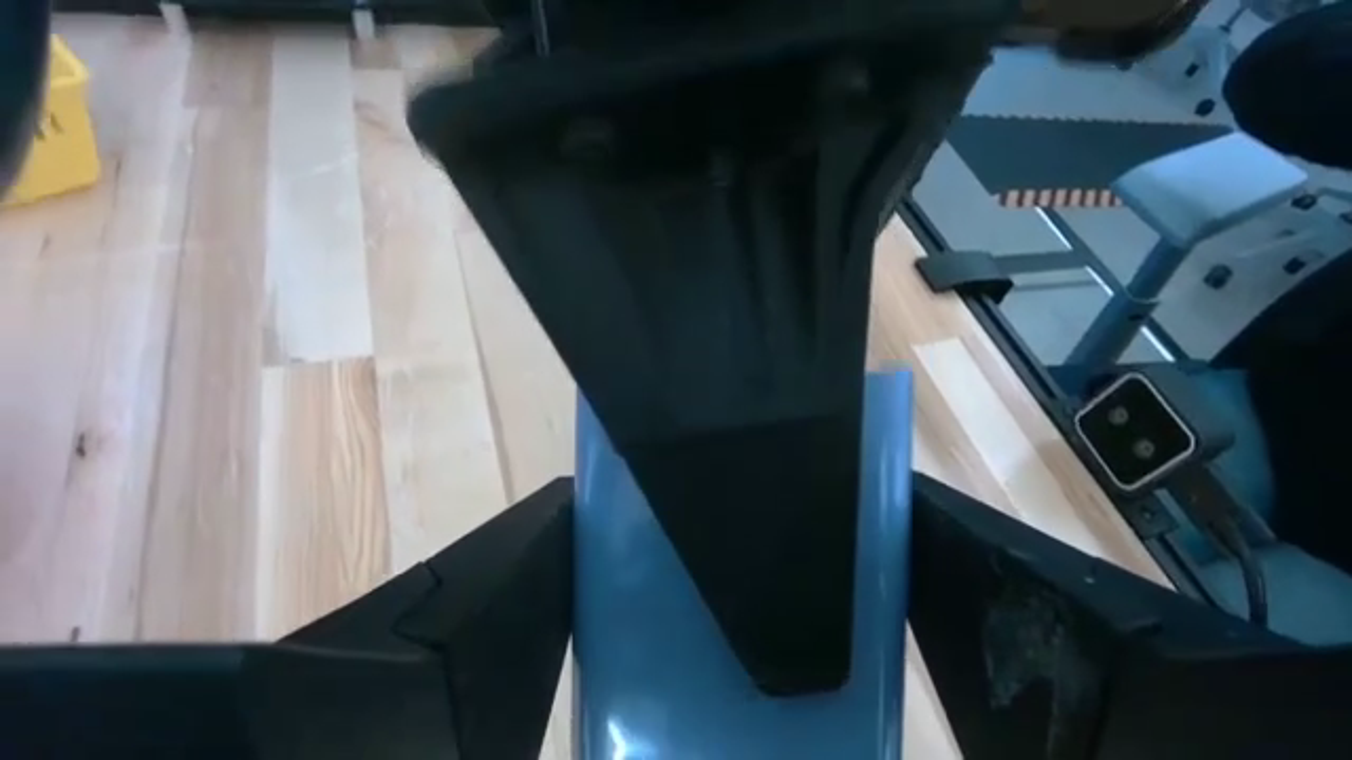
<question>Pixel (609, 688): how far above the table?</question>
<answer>15.3 centimeters.</answer>
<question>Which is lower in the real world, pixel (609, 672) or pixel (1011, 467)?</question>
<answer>Pixel (1011, 467).</answer>
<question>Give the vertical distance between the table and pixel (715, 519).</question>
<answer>17.9 centimeters.</answer>
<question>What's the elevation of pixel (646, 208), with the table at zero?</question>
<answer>20.5 centimeters.</answer>
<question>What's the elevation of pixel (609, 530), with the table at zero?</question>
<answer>16.7 centimeters.</answer>
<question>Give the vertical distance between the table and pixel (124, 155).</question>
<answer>0.0 centimeters.</answer>
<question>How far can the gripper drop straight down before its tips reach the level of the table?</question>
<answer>15.3 centimeters.</answer>
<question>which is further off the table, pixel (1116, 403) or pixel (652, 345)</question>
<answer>Pixel (652, 345).</answer>
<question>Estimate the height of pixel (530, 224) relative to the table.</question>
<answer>20.1 centimeters.</answer>
